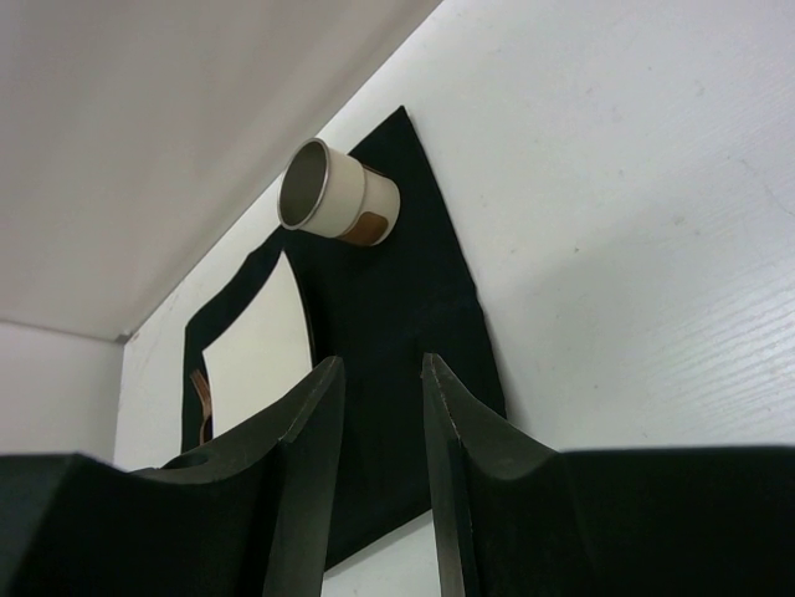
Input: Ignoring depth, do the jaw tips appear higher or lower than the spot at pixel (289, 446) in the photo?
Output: In the photo, the jaw tips appear higher than the spot at pixel (289, 446).
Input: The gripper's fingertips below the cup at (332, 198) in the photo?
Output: Yes.
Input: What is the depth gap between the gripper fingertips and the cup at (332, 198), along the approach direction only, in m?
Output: 0.223 metres ahead.
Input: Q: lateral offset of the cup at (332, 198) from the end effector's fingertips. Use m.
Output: Estimate: 0.046 metres left.
